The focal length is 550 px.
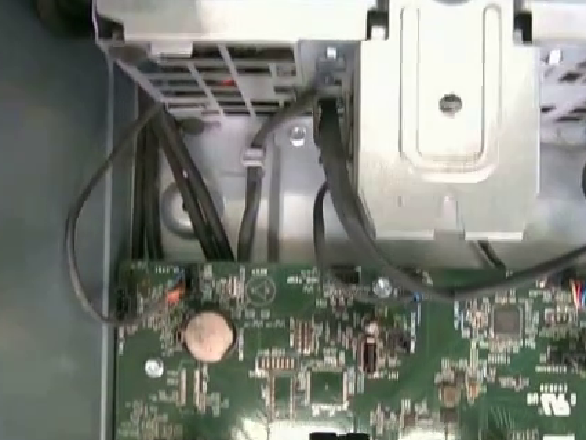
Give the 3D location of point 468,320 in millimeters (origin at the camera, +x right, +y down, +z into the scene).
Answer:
(72, 42, 222)

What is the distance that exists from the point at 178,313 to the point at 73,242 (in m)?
0.056

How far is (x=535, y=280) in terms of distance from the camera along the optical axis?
8.44 inches

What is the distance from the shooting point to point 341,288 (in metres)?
0.225

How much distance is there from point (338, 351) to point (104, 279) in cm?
9.9

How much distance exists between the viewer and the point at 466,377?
22.0 centimetres

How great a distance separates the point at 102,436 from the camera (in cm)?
21.9

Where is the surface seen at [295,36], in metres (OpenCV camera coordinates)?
(0.001, -0.050, 0.152)

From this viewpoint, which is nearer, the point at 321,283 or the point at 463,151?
the point at 463,151

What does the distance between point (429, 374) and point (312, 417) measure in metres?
0.051

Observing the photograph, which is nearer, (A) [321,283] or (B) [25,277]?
(B) [25,277]

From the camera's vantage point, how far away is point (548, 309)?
22.1cm

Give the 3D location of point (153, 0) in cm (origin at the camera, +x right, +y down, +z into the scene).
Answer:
(-3.8, -6.0, 15.3)

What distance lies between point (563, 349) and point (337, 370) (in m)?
0.093

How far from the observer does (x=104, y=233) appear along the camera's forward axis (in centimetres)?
22.1

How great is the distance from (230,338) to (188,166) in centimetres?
7.6

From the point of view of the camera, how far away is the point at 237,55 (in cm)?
16.7

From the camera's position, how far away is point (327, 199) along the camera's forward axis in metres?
0.241

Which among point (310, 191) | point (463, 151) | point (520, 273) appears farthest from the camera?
point (310, 191)

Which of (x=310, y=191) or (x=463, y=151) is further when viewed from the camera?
(x=310, y=191)

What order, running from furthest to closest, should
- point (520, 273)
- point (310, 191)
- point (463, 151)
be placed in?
point (310, 191)
point (520, 273)
point (463, 151)

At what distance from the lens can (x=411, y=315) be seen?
0.223 metres

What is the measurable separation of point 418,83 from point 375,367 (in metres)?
0.113
